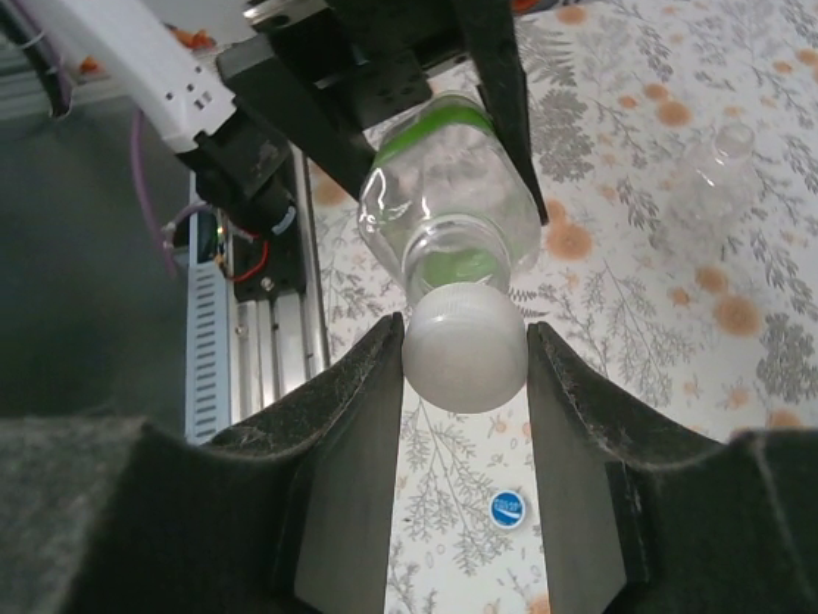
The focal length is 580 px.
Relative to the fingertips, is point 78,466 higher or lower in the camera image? lower
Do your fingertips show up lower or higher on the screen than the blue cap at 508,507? higher
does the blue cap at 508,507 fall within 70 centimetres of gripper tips yes
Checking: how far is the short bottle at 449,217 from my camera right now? approximately 18 centimetres
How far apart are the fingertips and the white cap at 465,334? approximately 1 centimetre
